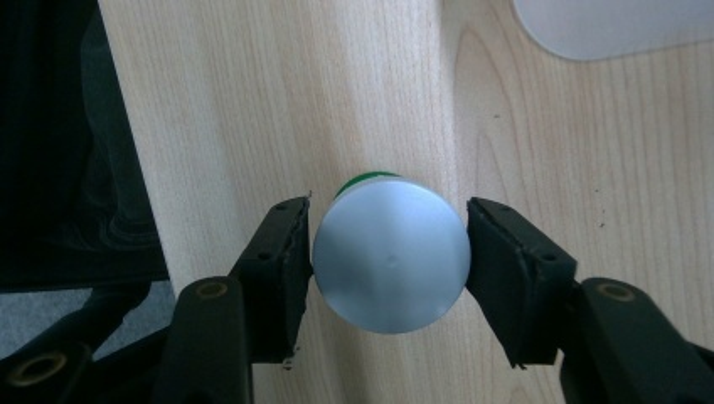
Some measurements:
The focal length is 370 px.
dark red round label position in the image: not in the image
